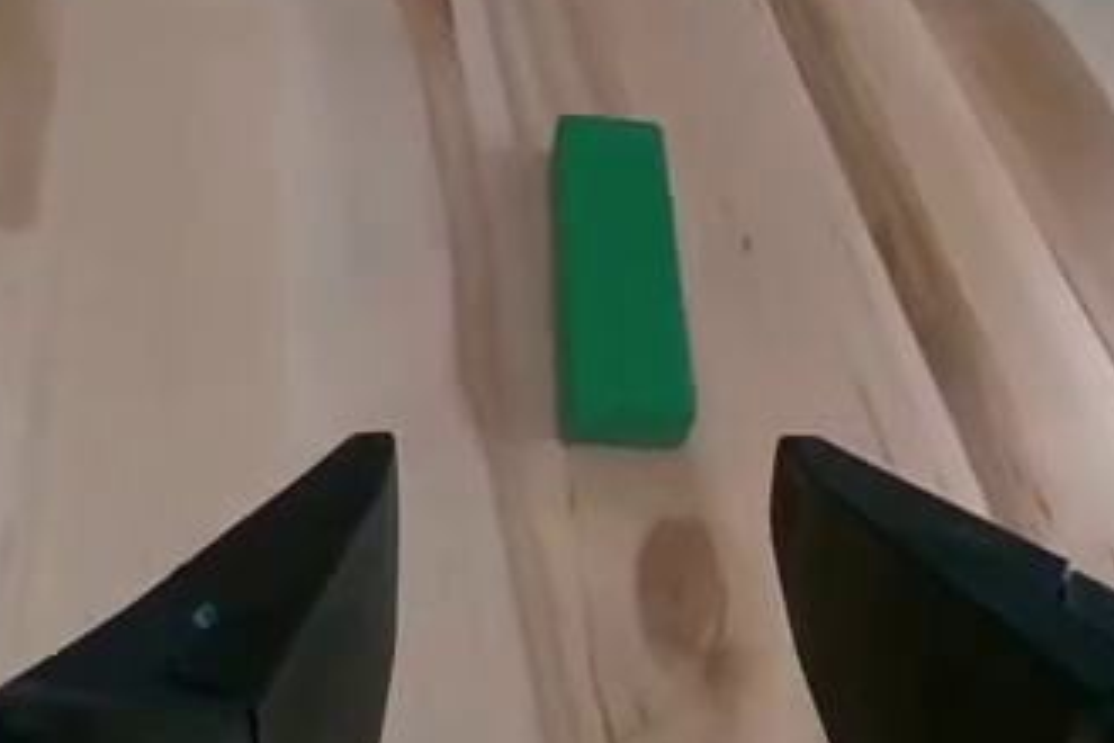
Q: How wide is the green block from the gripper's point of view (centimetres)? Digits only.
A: 2.5
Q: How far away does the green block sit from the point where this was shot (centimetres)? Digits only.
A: 20.9
